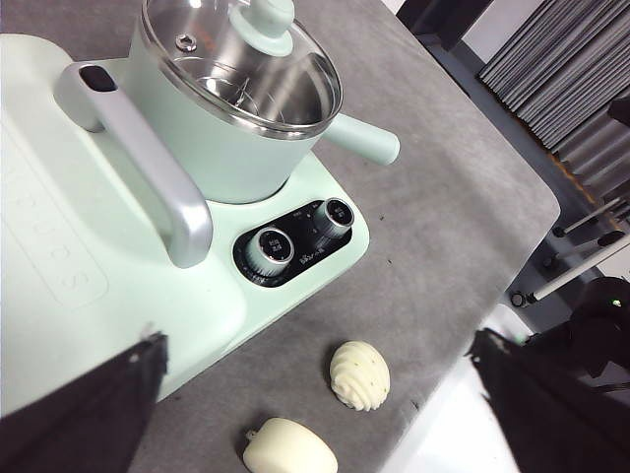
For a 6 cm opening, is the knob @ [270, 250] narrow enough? Yep
